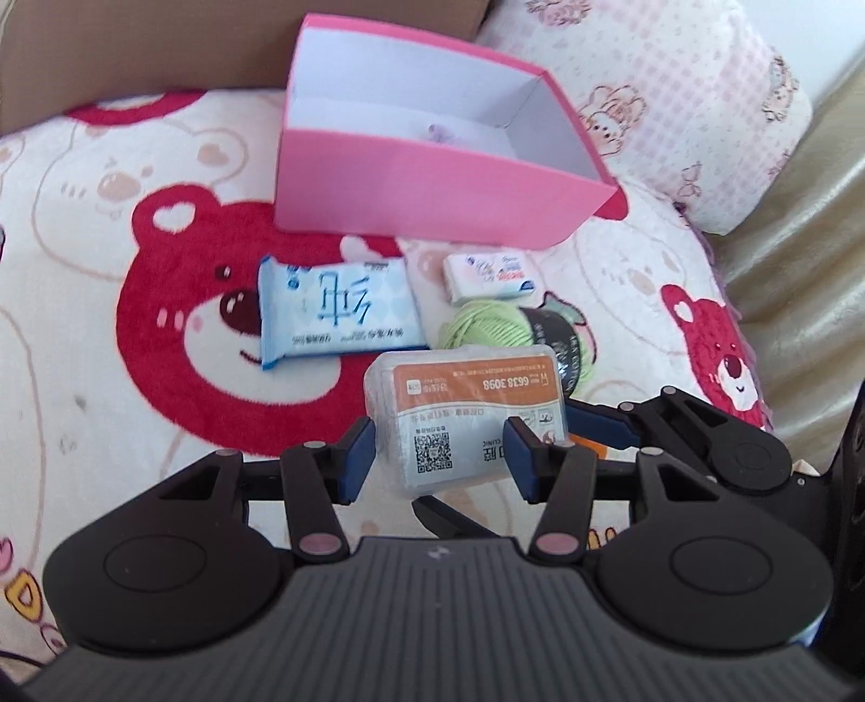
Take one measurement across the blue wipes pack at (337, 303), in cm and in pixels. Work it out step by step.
Physical span: about 6.5 cm
Edge pixels: (332, 264), (344, 353)
Span in the image = sqrt((344 - 332)^2 + (353 - 264)^2) = 90 px
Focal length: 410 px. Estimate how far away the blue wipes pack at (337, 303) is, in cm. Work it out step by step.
Depth = focal length * physical span / span in the image = 410 * 6.5 / 90 = 29.6 cm
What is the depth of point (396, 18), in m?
0.32
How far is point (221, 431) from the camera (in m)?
0.23
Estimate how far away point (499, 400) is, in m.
0.15
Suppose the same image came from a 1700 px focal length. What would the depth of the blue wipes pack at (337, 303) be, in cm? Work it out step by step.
Depth = focal length * physical span / span in the image = 1700 * 6.5 / 90 = 122.8 cm
